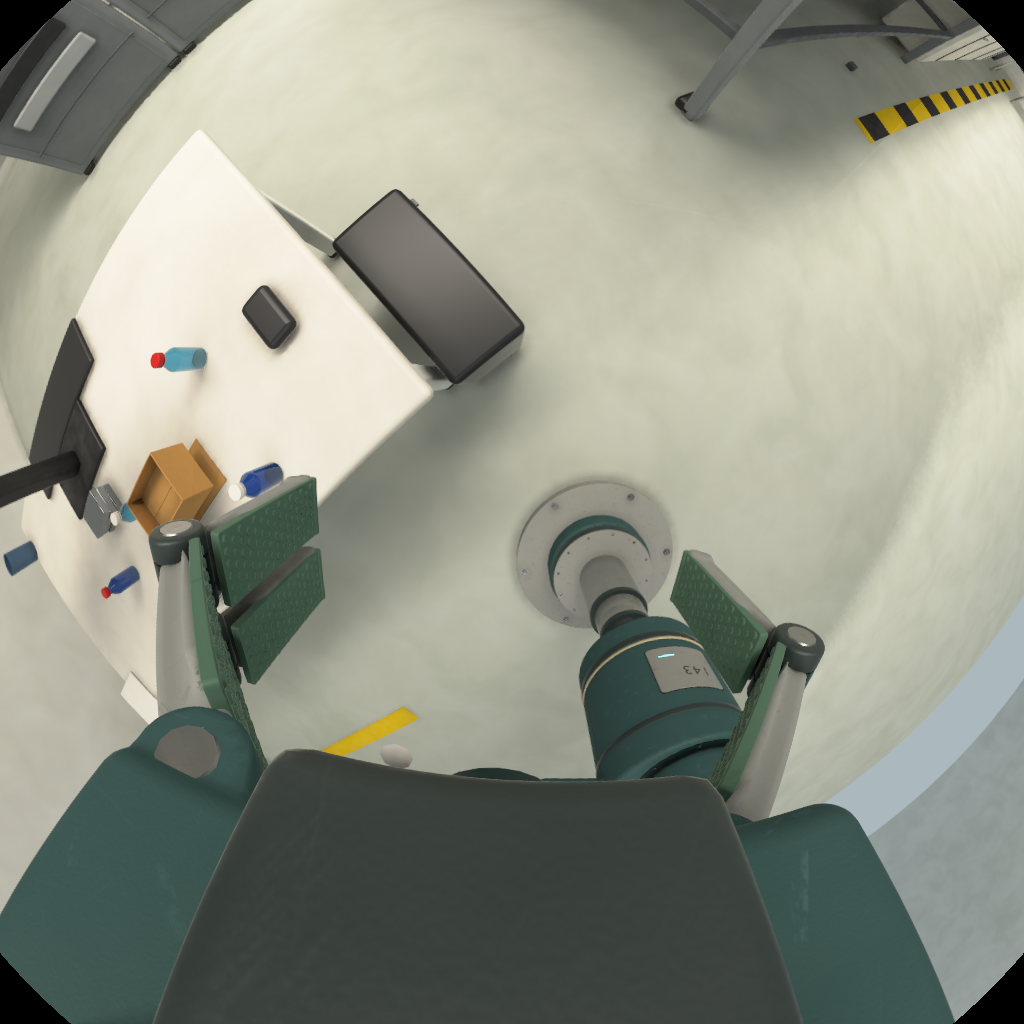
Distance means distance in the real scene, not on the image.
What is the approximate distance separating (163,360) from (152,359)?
20mm

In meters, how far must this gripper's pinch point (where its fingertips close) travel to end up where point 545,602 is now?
1.304

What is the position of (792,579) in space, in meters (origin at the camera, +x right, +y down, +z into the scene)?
(1.224, 0.294, 1.470)

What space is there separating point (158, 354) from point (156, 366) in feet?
0.059

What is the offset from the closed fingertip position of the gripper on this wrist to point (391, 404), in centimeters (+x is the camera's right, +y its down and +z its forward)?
(-16.4, -17.3, 36.9)

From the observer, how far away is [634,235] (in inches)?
42.12

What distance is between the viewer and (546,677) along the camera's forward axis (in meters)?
1.610

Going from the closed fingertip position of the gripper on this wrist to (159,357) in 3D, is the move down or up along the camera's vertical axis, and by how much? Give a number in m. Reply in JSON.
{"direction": "up", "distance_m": 0.246}

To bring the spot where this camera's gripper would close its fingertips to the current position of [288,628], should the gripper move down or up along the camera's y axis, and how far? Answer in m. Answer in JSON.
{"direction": "down", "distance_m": 0.026}

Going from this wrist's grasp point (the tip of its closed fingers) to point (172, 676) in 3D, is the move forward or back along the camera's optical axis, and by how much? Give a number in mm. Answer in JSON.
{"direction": "back", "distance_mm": 122}

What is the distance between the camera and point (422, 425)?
1282mm

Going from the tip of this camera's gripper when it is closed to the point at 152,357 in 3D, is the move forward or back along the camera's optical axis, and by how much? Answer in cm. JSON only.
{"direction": "forward", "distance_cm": 22.9}

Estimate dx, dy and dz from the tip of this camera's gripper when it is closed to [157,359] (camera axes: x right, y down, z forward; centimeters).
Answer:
(-51.1, -24.3, 23.0)

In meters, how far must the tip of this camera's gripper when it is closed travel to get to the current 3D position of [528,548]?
1.200

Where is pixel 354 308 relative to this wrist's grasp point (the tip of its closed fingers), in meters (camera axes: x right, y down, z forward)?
(-0.218, -0.310, 0.325)

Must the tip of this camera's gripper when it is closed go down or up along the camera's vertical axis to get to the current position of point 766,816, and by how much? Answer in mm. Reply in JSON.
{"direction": "down", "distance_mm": 40}

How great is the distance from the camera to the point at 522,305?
115.8cm

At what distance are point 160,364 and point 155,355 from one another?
17 mm

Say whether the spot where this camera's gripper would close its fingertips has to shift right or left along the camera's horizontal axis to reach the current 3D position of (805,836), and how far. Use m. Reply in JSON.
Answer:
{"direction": "right", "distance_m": 0.042}

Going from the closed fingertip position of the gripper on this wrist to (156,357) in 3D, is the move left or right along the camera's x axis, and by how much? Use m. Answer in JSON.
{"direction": "left", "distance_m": 0.513}
